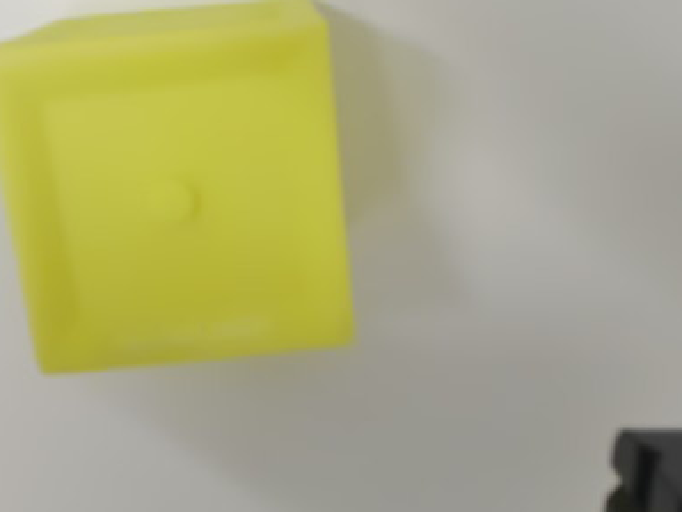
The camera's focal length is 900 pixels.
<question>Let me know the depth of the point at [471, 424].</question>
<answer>21.9 centimetres</answer>
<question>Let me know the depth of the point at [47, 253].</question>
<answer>14.5 centimetres</answer>
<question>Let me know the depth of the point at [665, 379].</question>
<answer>21.9 centimetres</answer>
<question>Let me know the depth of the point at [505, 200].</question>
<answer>20.2 centimetres</answer>
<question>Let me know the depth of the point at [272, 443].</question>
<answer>21.8 centimetres</answer>
